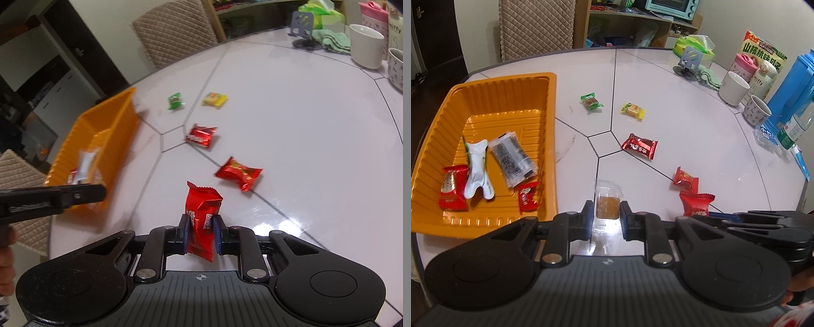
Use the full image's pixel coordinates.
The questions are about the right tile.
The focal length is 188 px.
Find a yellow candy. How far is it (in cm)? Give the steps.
Location: (633, 110)
Edge pixels: (622, 106), (644, 115)
Span in pixels = √((644 − 622)² + (115 − 106)²) = 24 px
Actual span ≈ 4.7 cm
Distance = focal length × actual span / span in pixels = 188 × 4.7 / 24 = 36.8 cm
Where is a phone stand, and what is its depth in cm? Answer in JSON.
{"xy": [688, 63], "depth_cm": 47.9}
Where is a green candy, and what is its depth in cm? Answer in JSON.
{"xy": [591, 102], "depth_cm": 34.4}
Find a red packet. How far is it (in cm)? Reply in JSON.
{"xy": [639, 146], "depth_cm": 30.2}
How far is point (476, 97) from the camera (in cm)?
27.5
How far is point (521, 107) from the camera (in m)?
0.318
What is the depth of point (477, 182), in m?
0.205
